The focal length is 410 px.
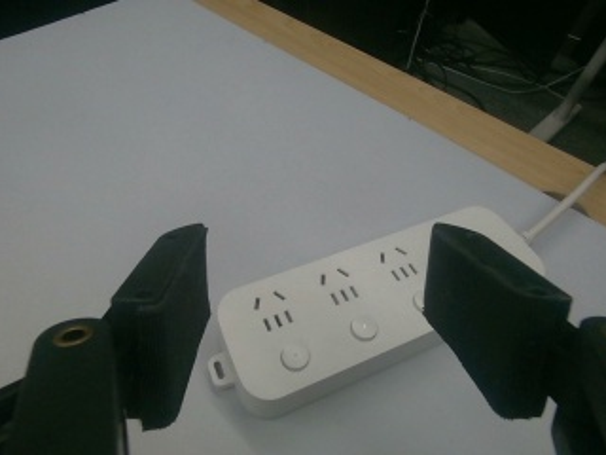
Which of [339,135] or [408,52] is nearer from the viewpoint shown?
[339,135]

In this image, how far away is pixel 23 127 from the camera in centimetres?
35.2

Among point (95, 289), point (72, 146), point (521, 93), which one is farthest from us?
point (521, 93)

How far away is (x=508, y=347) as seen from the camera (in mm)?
76

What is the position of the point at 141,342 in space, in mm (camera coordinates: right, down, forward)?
(-27, 19, 67)

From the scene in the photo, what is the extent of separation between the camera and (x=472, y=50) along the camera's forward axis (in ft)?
6.607

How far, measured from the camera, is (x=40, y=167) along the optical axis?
0.324 m

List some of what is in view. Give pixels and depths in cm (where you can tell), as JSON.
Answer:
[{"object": "white cable", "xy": [567, 200]}, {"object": "power strip", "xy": [345, 313], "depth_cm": 23.4}]

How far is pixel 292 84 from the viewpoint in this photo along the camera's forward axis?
431 mm

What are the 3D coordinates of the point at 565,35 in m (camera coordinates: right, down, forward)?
(0.936, -0.690, 1.540)

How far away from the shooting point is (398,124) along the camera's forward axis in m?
0.401

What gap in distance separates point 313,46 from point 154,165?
273 millimetres

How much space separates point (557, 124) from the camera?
1.616 metres

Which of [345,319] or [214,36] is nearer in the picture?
[345,319]

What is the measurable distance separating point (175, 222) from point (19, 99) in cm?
22.8

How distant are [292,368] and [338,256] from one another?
3.03 inches

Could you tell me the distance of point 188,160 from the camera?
13.61 inches

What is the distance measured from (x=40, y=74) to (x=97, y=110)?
3.74 inches
